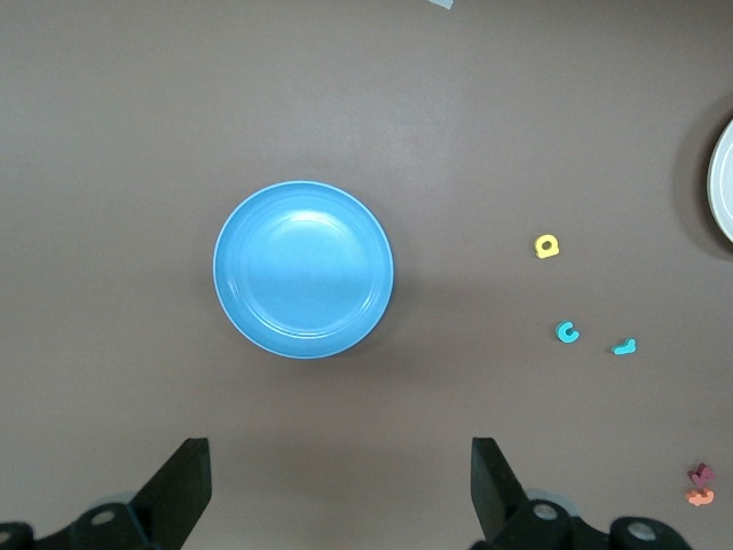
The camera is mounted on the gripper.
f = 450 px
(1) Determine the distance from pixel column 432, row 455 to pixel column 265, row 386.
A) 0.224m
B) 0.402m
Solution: A) 0.224m
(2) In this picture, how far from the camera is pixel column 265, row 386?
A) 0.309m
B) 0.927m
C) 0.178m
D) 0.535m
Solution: D) 0.535m
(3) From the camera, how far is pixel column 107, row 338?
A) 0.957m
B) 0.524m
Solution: B) 0.524m
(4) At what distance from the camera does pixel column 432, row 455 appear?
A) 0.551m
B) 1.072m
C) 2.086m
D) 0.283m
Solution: A) 0.551m
